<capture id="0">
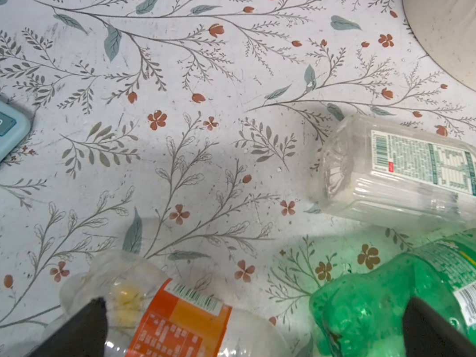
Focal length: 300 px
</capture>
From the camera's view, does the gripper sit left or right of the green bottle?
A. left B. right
A
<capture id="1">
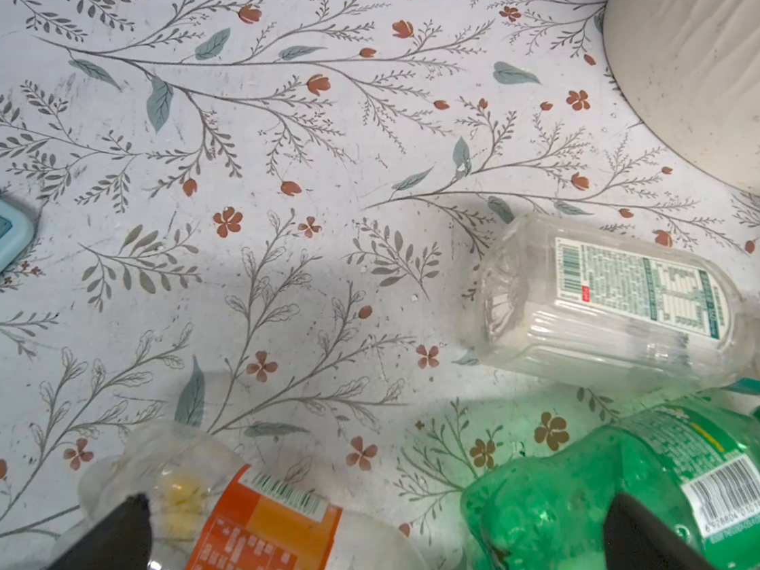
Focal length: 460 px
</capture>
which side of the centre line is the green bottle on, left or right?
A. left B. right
B
